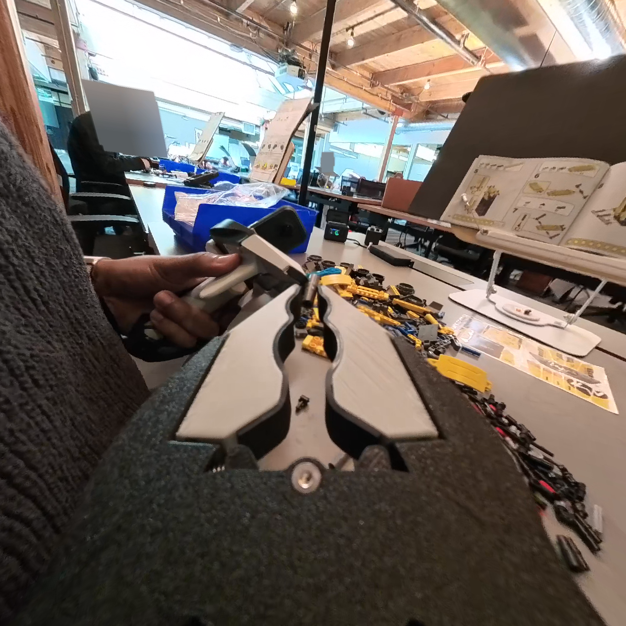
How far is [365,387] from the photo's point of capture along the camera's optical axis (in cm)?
7.7

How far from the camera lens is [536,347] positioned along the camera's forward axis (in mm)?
409

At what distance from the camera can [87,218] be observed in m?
0.842

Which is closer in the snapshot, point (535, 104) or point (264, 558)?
point (264, 558)

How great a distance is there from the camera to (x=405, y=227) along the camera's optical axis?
7.242 feet

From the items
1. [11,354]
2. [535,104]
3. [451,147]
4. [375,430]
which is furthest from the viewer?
[451,147]

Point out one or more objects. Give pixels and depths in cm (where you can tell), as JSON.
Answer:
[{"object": "white book stand", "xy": [528, 315], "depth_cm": 50.1}, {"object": "printed sheet", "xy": [535, 362], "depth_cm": 36.5}, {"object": "blue bin", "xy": [237, 216]}, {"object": "grey counter", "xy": [558, 437], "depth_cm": 24.7}]

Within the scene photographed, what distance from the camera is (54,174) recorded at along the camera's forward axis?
139.8 centimetres

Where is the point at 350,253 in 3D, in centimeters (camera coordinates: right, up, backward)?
(10.6, 16.7, -73.9)

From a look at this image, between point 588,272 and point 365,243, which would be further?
point 365,243

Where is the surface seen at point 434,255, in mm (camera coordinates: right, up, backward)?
(1734, 819, -3760)

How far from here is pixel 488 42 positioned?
3.061 metres

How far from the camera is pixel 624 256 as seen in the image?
342mm

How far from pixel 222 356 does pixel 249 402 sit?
2.2cm

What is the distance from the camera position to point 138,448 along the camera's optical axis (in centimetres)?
6.1

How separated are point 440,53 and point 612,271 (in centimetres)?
695.3

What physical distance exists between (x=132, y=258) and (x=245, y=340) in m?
0.191

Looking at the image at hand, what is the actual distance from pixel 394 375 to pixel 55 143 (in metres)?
6.284
